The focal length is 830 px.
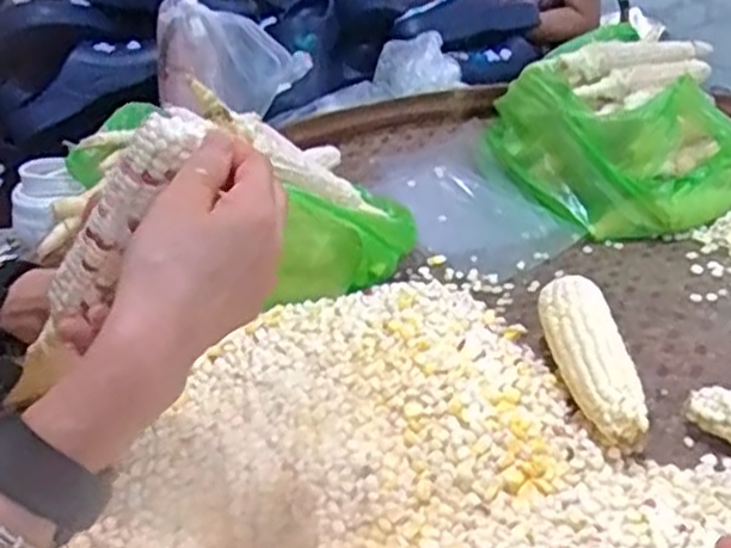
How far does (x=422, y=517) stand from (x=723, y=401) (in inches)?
8.83

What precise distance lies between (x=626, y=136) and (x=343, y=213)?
0.360 metres

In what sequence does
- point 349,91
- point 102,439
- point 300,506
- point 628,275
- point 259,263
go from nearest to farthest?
1. point 102,439
2. point 259,263
3. point 300,506
4. point 628,275
5. point 349,91

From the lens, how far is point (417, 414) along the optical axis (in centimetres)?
56.2

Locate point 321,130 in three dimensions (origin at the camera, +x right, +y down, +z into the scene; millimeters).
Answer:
(-57, -188, 1094)

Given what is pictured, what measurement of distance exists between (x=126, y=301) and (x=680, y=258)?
2.134ft

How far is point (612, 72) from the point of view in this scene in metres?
0.957

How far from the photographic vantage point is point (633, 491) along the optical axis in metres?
0.508

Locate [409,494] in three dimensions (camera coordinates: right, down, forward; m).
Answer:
(0.027, 0.137, 0.511)

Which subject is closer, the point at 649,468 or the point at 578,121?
the point at 649,468

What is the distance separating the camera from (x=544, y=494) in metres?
0.507

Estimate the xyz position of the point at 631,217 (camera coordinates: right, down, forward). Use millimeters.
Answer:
(293, -62, 907)

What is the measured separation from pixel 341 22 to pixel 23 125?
1.556 ft

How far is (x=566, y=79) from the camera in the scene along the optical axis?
37.91 inches

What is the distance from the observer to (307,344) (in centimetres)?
64.2

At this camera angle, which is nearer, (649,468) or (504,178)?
(649,468)

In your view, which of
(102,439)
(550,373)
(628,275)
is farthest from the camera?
(628,275)

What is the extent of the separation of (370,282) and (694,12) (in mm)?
2213

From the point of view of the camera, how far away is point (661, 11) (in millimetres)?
2624

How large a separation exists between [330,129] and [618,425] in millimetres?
669

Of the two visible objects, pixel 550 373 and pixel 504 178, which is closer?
pixel 550 373

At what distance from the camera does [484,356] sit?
629 mm

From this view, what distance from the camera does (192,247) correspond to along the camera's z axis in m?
0.361
